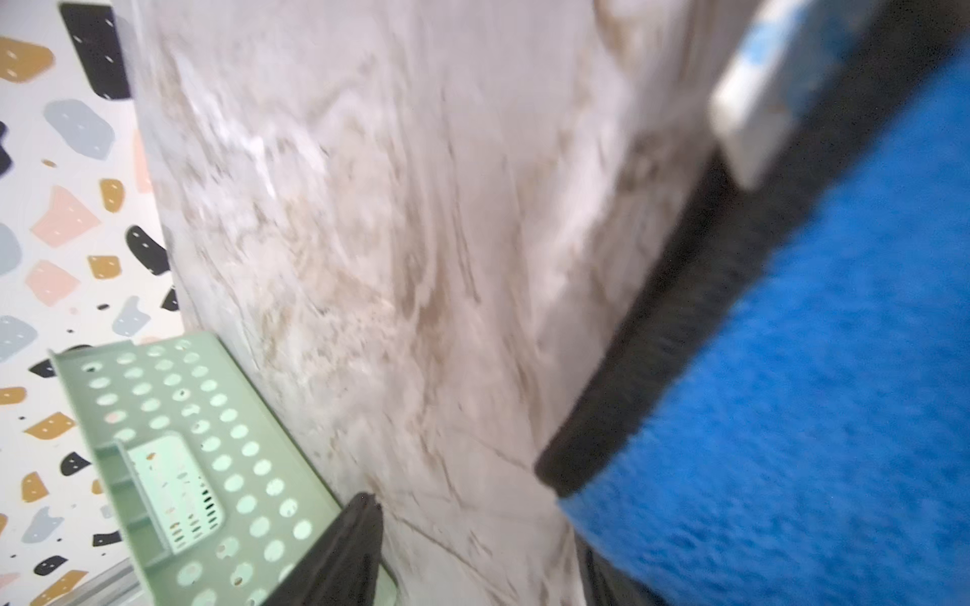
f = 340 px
- the green basket at x=173, y=446 horizontal offset from tool tip (centimeters; count right as positive): -17.9
- remaining stroke from the fingertips to the green basket at x=173, y=446 (centimeters): 8.2
